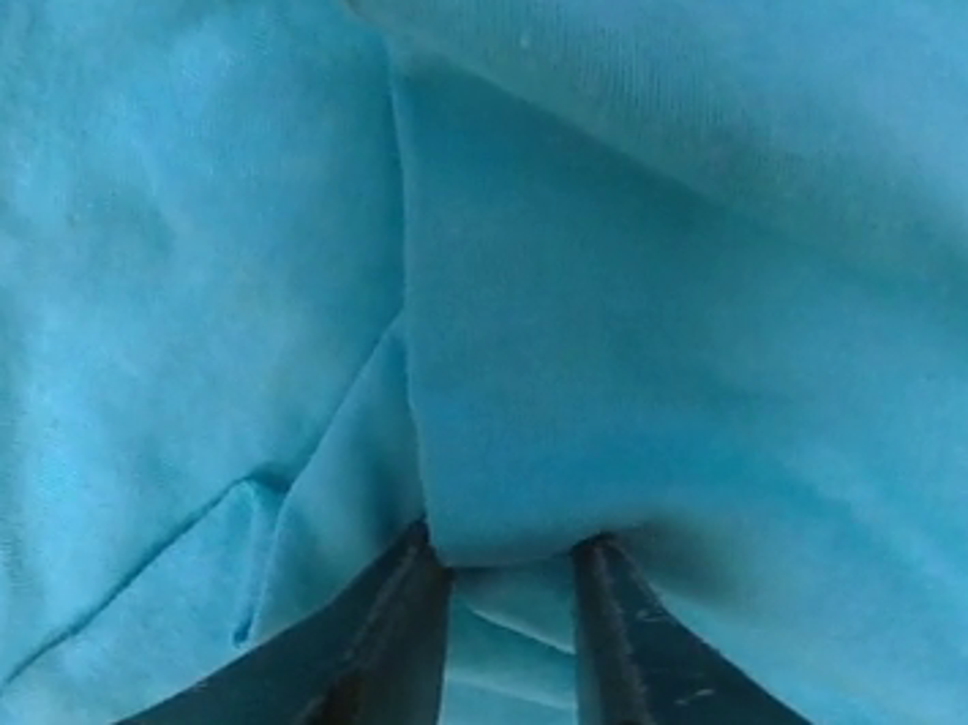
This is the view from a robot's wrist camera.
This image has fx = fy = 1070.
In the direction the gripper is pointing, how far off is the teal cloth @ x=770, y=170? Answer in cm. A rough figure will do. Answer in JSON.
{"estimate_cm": 2}

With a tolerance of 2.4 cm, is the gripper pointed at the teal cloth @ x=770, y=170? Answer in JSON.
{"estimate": false}

